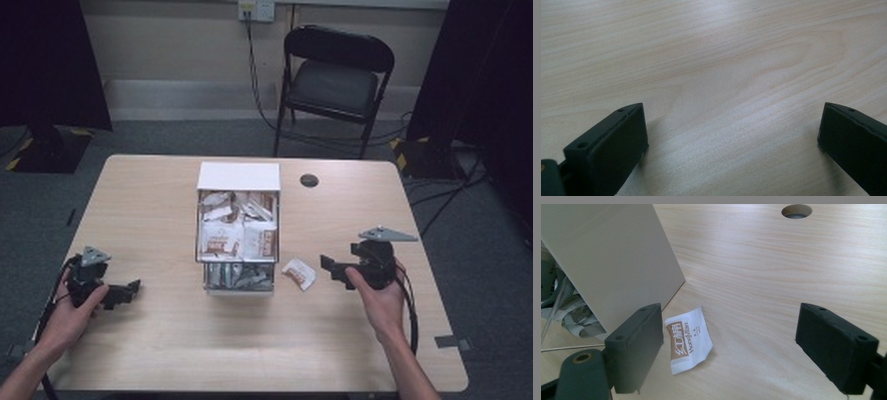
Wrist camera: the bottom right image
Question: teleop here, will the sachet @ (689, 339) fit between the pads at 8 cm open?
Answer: yes

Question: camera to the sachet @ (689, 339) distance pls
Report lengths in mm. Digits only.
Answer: 199

